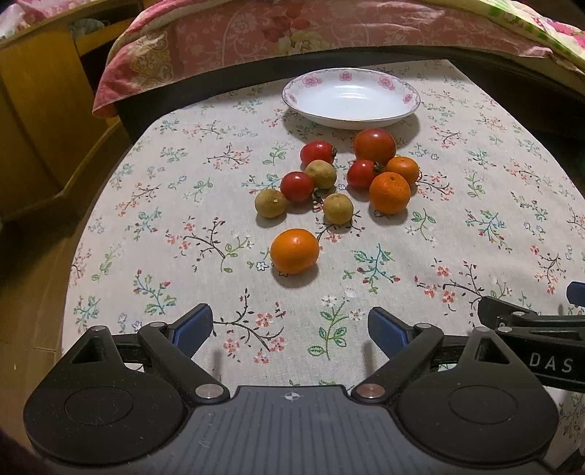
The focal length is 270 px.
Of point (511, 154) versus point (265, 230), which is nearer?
point (265, 230)

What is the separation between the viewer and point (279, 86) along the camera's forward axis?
0.40 meters

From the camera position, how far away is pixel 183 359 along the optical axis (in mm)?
72

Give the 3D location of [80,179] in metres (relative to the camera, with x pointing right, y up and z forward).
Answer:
(-0.653, 0.207, 0.634)

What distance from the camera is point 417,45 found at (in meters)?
0.35

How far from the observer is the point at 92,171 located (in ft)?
2.27

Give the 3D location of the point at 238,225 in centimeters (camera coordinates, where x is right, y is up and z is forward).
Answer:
(-4.7, 1.9, 23.5)

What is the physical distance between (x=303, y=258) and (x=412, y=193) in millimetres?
132

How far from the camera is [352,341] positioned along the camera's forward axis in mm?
168

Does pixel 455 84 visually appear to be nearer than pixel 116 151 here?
Yes

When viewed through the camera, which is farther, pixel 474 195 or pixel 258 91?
pixel 258 91

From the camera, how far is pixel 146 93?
377mm

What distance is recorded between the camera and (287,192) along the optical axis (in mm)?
230

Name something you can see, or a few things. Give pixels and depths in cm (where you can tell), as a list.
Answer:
- floral cloth (475, 219): 21.2 cm
- wooden cabinet (40, 109)
- pink quilt (255, 33): 33.8 cm

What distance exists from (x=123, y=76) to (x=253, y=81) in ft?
0.77

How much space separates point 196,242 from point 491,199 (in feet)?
0.95

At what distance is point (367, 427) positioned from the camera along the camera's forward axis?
48 millimetres

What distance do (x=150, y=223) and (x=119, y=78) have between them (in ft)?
1.05
